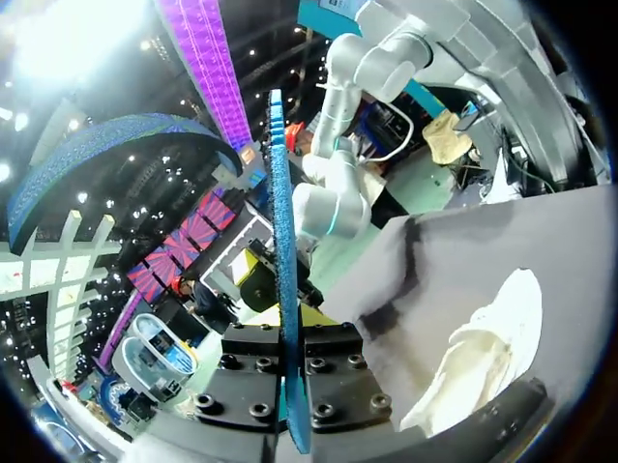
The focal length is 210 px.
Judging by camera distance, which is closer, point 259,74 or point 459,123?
point 459,123

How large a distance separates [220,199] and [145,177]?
2539 mm

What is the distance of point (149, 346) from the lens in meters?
3.206

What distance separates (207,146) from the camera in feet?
14.041

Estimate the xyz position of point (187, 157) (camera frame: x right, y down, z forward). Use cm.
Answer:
(-295.0, -181.8, 410.8)

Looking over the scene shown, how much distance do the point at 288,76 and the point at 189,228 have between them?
5238 millimetres

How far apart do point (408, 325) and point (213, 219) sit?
608.3 centimetres

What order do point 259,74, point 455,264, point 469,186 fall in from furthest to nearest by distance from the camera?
point 259,74, point 469,186, point 455,264

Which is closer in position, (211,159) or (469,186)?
(469,186)

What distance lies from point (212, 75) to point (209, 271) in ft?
16.477

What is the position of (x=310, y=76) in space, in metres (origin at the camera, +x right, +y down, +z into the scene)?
(0.099, -4.539, 4.758)

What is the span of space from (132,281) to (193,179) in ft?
12.625

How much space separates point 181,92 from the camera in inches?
110.64

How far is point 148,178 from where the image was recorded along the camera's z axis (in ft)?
11.507

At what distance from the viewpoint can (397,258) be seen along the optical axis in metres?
0.662

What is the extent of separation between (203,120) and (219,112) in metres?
0.621

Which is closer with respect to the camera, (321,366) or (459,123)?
(321,366)

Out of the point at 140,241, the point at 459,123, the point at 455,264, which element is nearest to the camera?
the point at 455,264

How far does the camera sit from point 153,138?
9.573ft

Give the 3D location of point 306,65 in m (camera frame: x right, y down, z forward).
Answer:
(-0.034, -4.584, 4.270)

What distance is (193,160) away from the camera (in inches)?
172.21

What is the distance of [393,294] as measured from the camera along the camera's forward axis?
1.754 ft

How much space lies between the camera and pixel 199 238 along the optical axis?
17.972ft
